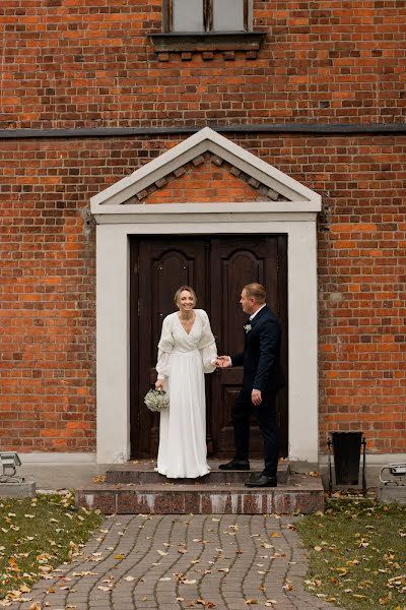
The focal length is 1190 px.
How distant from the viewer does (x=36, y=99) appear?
12.3 metres

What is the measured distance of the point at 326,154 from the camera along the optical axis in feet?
39.8

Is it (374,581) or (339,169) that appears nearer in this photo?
(374,581)

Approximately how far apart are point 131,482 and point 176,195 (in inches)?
116

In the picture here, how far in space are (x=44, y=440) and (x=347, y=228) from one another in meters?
3.79

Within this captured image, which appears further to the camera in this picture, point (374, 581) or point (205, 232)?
point (205, 232)

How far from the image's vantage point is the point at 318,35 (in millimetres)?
12156

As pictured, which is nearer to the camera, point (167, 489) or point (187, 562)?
point (187, 562)

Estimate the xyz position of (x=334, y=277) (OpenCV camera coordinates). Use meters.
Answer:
(1.34, -0.28, 12.07)

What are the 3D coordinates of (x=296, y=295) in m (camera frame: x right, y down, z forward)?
(0.95, -0.10, 11.98)

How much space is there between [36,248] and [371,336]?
3556 millimetres

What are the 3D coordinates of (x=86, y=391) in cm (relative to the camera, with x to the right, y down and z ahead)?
(-119, 89, 1218)

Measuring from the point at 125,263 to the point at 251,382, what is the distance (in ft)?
6.60

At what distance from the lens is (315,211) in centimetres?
1190

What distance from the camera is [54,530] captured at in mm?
9742

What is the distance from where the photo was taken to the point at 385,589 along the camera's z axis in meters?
7.77

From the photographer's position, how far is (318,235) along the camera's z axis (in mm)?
12094

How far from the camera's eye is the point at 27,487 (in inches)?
457

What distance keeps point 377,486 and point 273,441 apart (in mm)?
1547

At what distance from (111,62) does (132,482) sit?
14.1 ft

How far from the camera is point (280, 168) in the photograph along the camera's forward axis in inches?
477
